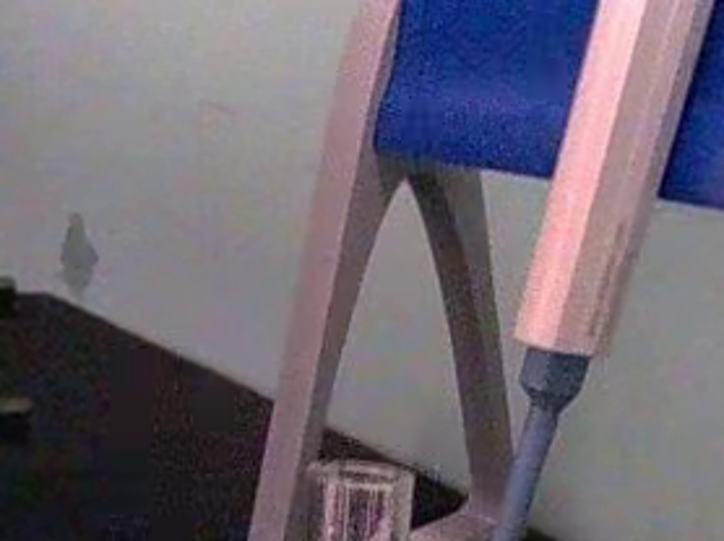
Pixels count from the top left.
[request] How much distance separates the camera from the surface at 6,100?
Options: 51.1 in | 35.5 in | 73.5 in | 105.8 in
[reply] 35.5 in
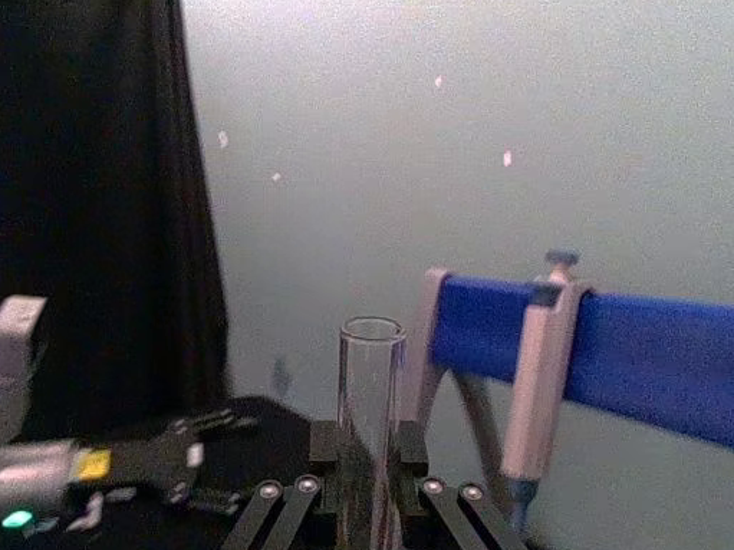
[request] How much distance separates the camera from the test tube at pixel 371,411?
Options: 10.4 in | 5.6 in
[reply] 5.6 in
